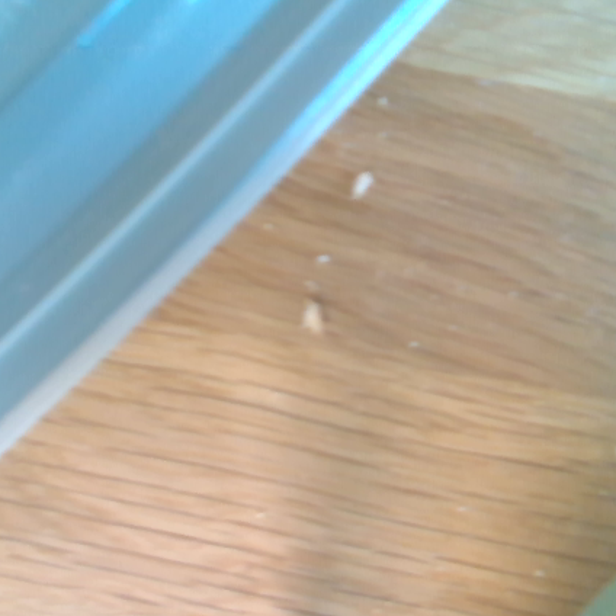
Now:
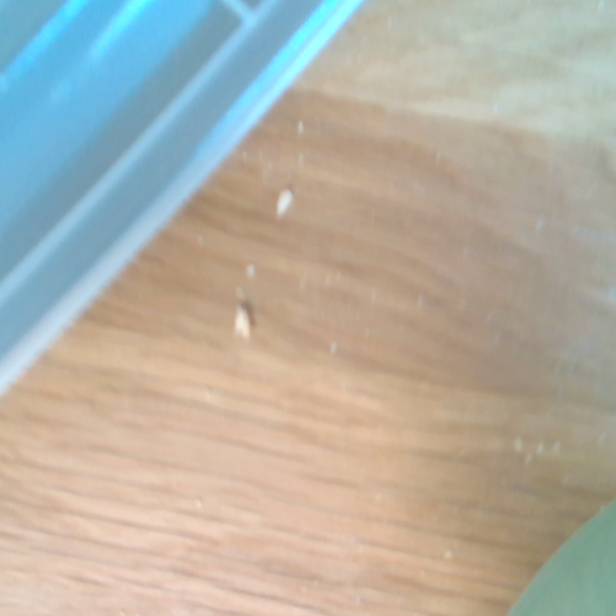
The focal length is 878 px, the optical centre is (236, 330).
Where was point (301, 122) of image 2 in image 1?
[383, 97]
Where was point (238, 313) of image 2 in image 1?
[308, 306]
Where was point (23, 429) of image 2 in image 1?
[68, 431]
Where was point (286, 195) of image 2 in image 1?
[365, 177]
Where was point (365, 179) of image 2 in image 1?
[453, 156]
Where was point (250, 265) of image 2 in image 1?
[322, 254]
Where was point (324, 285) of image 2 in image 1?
[404, 275]
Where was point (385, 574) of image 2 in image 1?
[466, 597]
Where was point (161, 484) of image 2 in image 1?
[220, 494]
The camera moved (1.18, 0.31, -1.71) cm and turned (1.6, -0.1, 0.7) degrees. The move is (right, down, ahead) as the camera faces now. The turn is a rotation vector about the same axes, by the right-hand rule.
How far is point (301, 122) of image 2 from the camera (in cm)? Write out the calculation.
In image 1: (383, 97)
Lens distortion: small
Without the rotation = (383, 97) rotated by (-1.6, 0.1, -0.7) degrees = (381, 121)
Disparity in x = 381 - 301 = 80 px
Pixels from centre = 381 - 236 = 145 px
Depth = (focal length * move right - pixels from centre * move ahead) / disparity = (878 * 1.18 - 145 * (-1.71)) / 80 = (1036.04 - (-247.95)) / 80 = 1283.99 / 80 = 16.0 cm
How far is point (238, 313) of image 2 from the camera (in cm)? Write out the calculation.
In image 1: (308, 306)
Lens distortion: small
Without the rotation = (308, 306) rotated by (-1.6, 0.1, -0.7) degrees = (309, 330)
Disparity in x = 309 - 238 = 71 px
Pixels from centre = 309 - 236 = 73 px
Depth = (focal length * move right - pixels from centre * move ahead) / disparity = (878 * 1.18 - 73 * (-1.71)) / 71 = (1036.04 - (-124.83)) / 71 = 1160.87 / 71 = 16.4 cm
